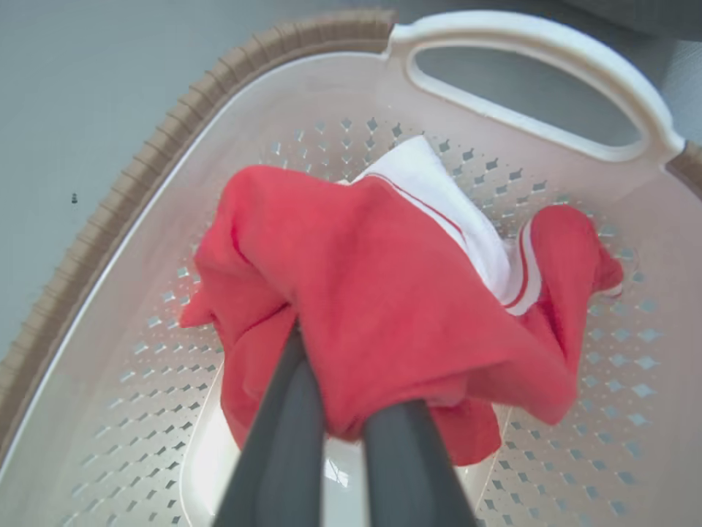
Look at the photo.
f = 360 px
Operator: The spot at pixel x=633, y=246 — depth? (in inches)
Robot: 6.0 inches
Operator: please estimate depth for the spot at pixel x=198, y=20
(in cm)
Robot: 32.7 centimeters
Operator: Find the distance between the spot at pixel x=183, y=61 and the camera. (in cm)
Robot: 31.8 centimeters
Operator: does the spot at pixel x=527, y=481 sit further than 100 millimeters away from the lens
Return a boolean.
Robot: true
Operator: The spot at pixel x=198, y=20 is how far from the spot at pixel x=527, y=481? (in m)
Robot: 0.442 meters
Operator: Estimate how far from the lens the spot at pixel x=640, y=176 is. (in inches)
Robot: 5.3 inches
